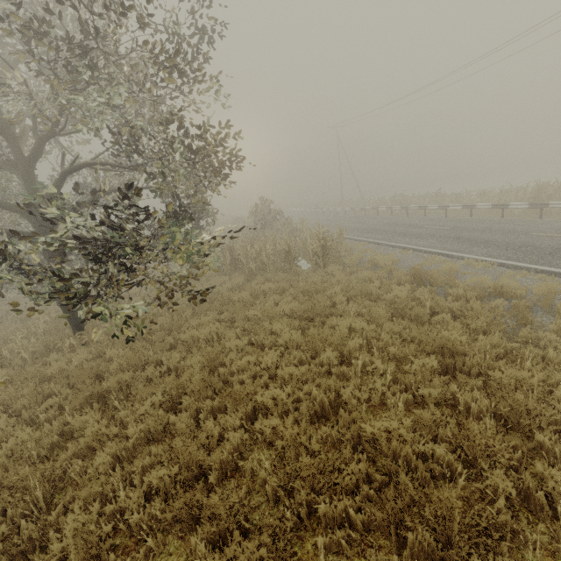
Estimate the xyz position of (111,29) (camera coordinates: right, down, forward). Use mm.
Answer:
(-2843, -4232, 4727)

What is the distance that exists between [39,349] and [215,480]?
8.15m

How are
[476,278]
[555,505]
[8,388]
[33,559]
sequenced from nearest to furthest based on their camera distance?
[555,505] < [33,559] < [8,388] < [476,278]

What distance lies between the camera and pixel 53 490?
4223 millimetres

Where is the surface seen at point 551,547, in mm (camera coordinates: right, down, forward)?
(2722, 2678, 2814)

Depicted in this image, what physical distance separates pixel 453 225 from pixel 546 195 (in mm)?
5365

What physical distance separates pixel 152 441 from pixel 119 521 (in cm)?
131

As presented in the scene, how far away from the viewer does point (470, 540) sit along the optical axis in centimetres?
282

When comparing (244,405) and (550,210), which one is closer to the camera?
(244,405)

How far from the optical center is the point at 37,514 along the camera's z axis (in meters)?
3.86

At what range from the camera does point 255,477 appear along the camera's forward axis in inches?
160

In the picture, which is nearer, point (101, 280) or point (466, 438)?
point (466, 438)

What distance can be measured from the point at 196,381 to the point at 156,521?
2.15 meters

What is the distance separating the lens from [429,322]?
7.36 metres

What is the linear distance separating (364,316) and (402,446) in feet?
15.1

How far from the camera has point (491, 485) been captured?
3.20 meters

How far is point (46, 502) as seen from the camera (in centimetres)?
419

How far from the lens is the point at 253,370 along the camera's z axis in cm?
613

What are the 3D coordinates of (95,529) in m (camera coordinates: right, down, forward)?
(-2.21, 2.98, 3.37)

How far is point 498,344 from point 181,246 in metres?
6.28

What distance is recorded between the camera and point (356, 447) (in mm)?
4219

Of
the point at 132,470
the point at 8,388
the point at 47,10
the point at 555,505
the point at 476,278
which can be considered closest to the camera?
the point at 555,505

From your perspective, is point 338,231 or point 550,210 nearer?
point 338,231
